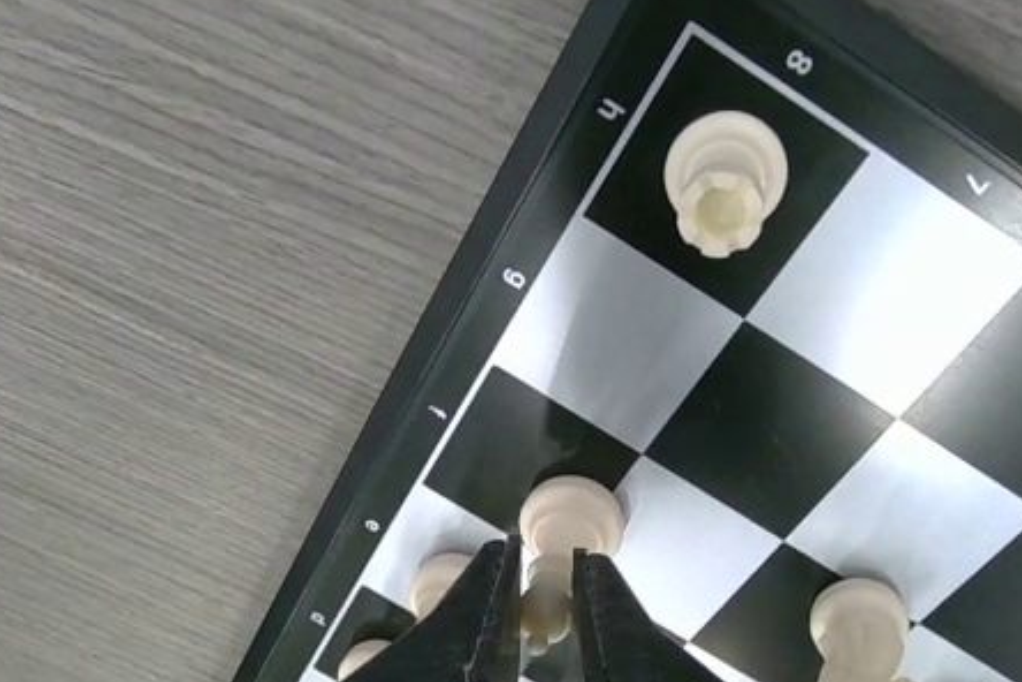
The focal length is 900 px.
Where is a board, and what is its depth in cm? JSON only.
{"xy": [974, 385], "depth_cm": 14.7}
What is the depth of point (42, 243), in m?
0.186
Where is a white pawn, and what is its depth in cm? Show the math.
Pixel: (862, 623)
Endpoints: (820, 651), (902, 642)
Size in pixels = sqrt((902 - 820)^2 + (651 - 642)^2) = 82 px
Real size ≈ 1.5 cm
Distance = focal length * real size / size in pixels = 900 * 1.5 / 82 = 16.5 cm
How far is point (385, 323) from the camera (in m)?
0.181
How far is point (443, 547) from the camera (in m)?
0.185
